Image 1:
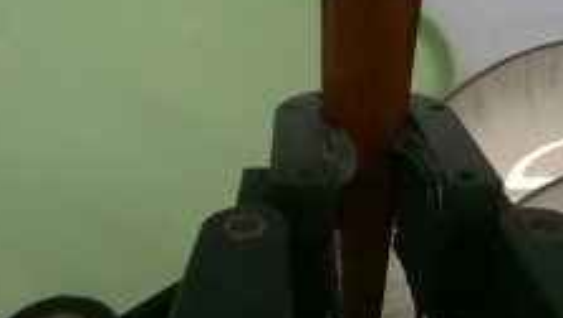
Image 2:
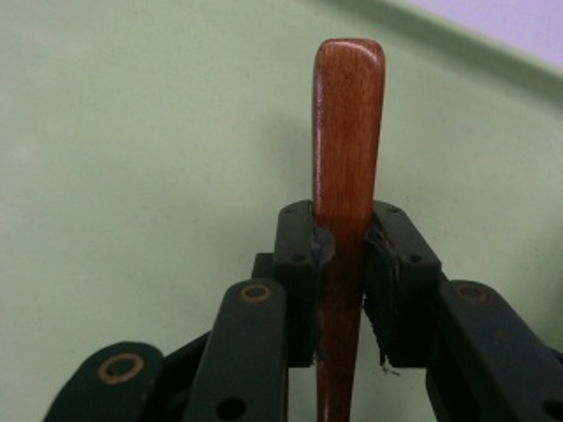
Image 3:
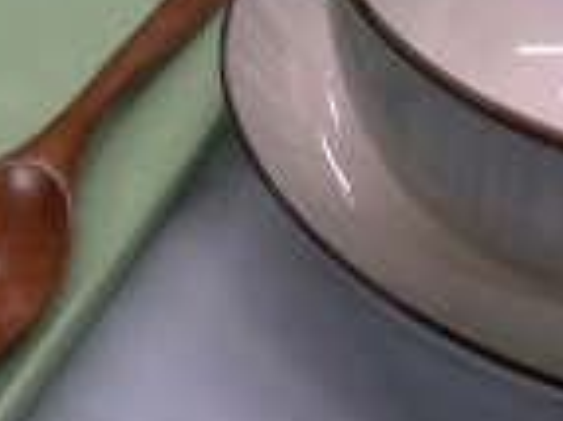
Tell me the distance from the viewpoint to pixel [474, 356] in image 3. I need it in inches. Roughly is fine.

Close to 5 in.

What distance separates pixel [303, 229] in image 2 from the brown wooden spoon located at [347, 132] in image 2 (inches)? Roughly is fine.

Approximately 1 in.

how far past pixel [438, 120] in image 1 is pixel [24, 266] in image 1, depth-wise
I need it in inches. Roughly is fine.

My estimate is 6 in.

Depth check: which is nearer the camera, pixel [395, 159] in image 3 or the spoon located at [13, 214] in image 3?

It looks like pixel [395, 159] in image 3 is nearer.

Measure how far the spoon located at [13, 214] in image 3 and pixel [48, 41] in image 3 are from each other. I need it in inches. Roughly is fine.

3 in

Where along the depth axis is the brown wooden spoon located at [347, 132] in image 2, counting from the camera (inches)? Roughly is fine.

The depth is 3 in.

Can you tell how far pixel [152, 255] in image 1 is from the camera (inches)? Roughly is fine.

I'd say 10 in.

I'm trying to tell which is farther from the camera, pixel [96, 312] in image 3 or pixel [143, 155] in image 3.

Pixel [143, 155] in image 3 is further away.

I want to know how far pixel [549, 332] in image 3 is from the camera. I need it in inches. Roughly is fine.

Roughly 6 in.

